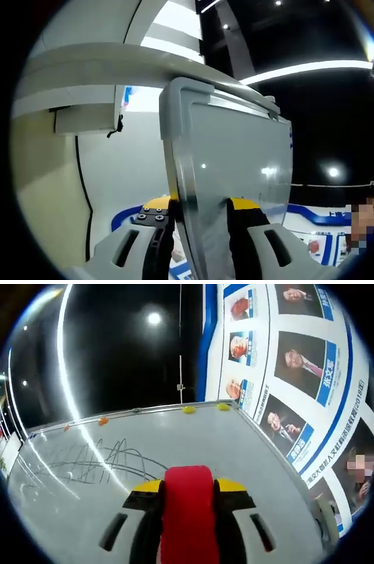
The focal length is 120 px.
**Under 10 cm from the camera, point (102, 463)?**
No

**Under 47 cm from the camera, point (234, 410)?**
Yes

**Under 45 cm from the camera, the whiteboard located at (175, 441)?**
Yes

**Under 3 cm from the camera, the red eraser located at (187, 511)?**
No

